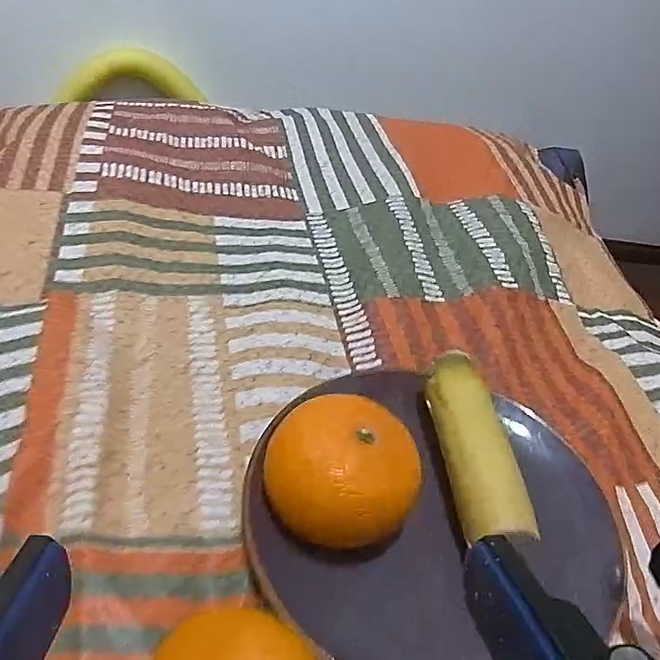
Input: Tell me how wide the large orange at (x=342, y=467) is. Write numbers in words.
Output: Seven centimetres
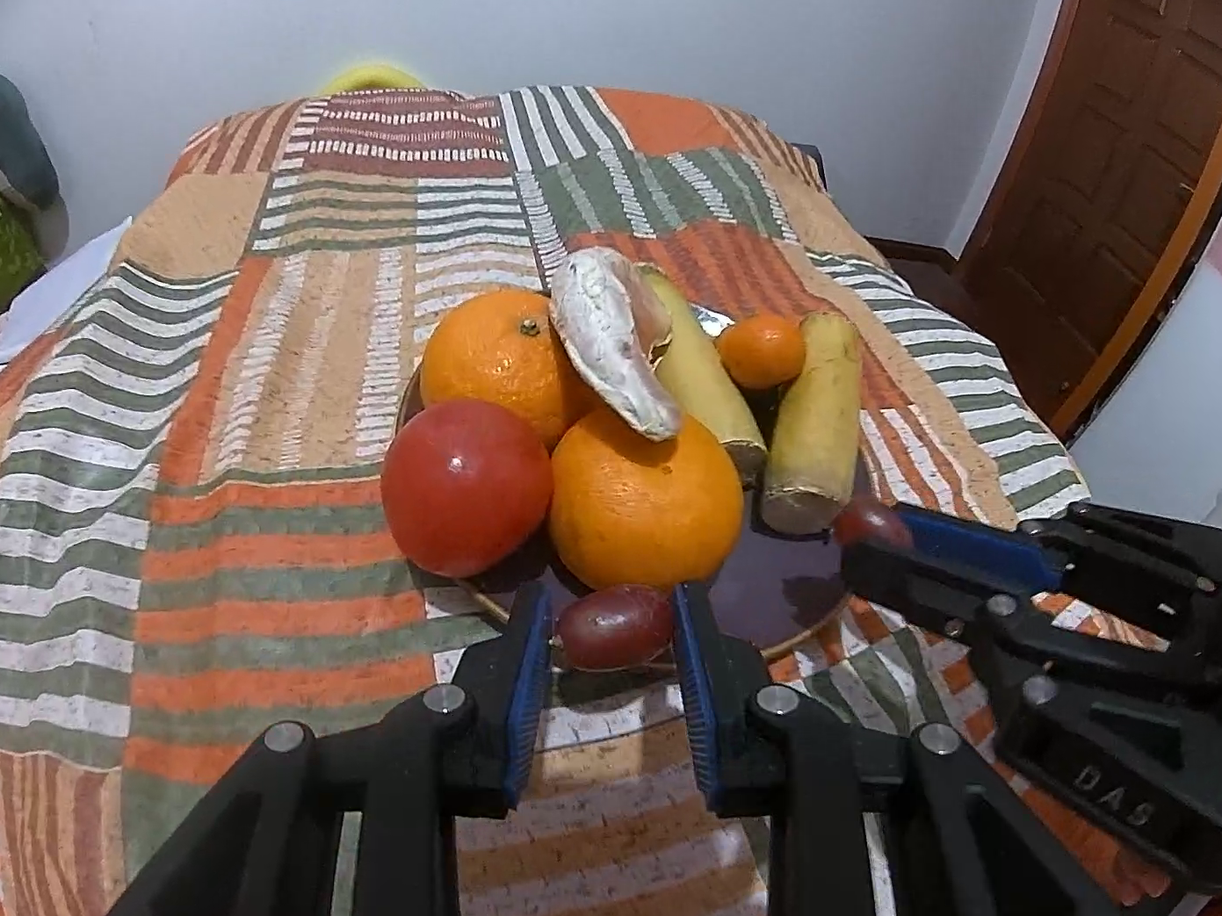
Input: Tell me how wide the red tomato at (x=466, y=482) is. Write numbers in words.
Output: Five centimetres
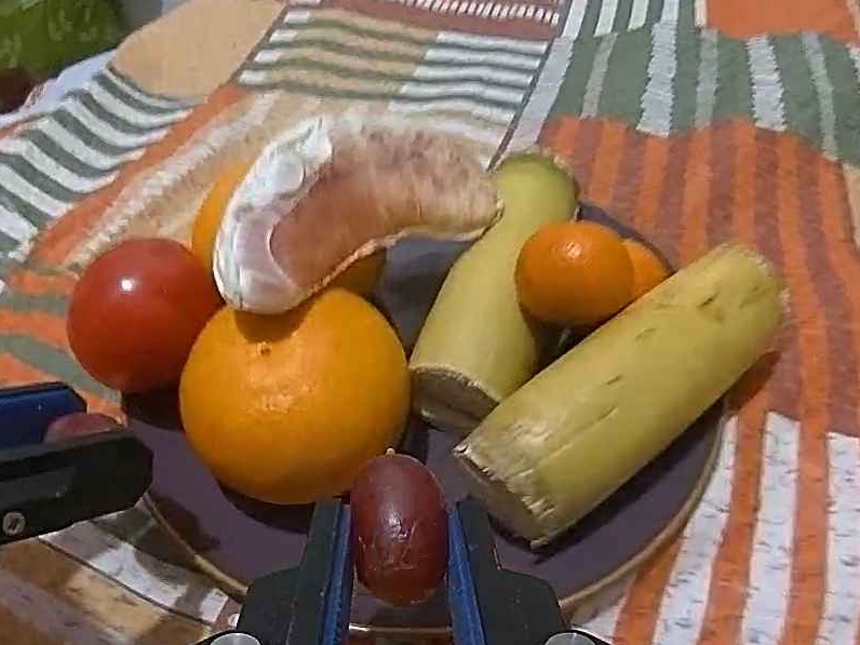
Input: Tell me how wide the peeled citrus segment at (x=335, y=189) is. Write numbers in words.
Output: Four centimetres
